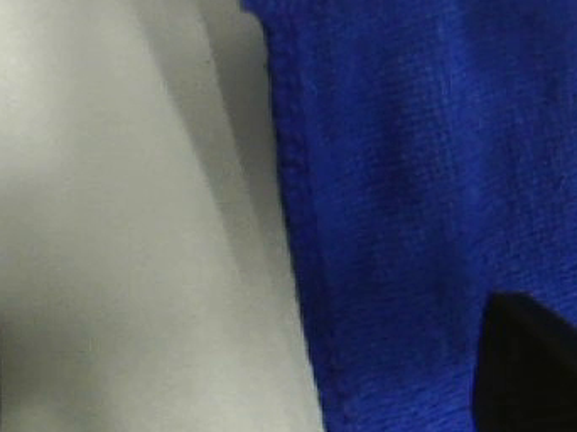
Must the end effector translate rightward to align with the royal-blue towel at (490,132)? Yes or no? Yes
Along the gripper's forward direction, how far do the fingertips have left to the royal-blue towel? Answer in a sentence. In the pointing direction, the distance still to close between the jaws and the royal-blue towel is 0.022 metres.
